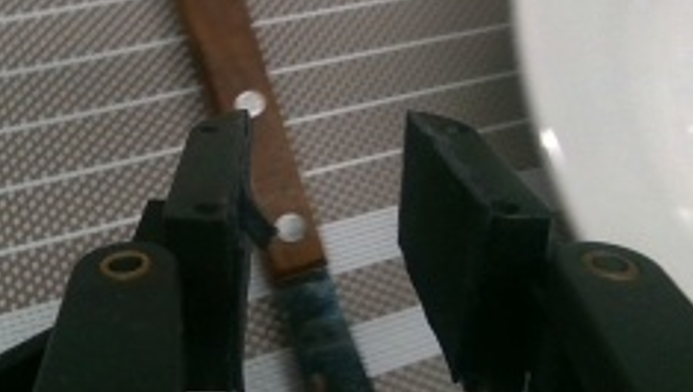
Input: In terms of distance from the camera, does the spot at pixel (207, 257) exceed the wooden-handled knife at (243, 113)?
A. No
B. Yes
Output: A.
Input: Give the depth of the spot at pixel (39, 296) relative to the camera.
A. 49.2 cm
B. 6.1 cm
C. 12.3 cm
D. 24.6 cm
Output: C.
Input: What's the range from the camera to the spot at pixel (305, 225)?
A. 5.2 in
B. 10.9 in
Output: A.
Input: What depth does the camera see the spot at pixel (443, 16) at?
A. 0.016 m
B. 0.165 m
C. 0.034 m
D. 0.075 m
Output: B.
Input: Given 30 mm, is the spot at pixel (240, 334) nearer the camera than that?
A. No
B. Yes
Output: A.
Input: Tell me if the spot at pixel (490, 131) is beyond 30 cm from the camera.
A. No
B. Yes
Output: A.
